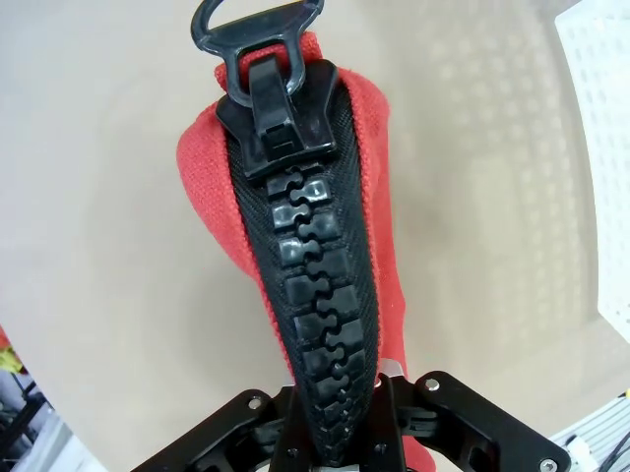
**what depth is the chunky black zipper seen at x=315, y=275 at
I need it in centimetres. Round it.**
8 centimetres

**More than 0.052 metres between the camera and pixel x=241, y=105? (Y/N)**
Y

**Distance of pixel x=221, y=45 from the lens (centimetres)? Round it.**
9 centimetres

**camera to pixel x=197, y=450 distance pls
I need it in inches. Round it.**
3 inches

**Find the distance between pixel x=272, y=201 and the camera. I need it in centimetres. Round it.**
8 centimetres

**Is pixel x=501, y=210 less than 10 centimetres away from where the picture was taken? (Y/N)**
N

